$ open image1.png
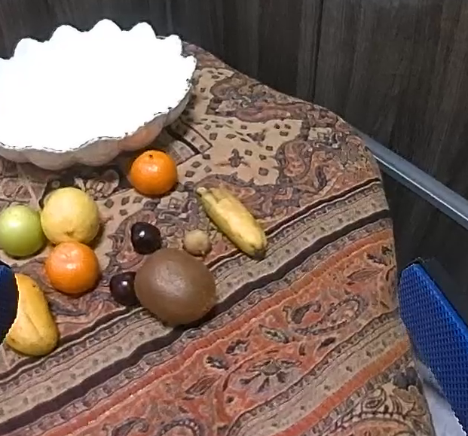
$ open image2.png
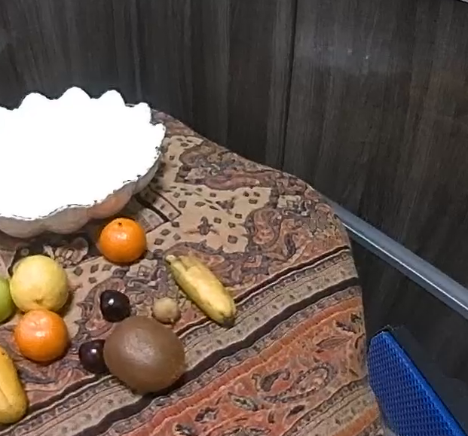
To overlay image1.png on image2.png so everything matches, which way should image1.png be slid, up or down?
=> down
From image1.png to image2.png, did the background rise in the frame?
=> no
